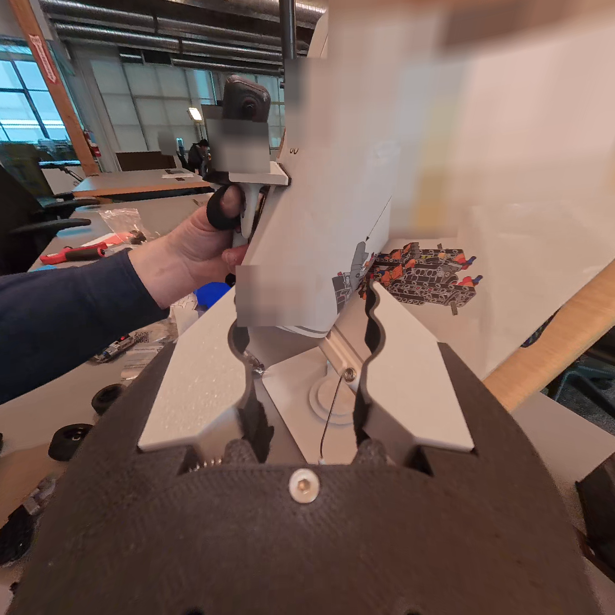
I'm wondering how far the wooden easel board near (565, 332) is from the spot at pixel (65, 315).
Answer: approx 41 cm
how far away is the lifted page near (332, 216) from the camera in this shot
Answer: About 17 cm from the camera.
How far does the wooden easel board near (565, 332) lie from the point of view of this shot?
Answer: Roughly 14 cm.
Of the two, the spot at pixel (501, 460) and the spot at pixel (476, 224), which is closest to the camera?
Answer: The spot at pixel (501, 460) is nearer the lens.
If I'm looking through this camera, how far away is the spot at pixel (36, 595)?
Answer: The depth is 4 cm.
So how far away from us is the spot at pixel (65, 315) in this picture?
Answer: 26 cm.
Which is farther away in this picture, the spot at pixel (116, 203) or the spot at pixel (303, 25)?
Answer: the spot at pixel (303, 25)
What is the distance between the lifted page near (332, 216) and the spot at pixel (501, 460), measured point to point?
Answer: Just about 15 cm.
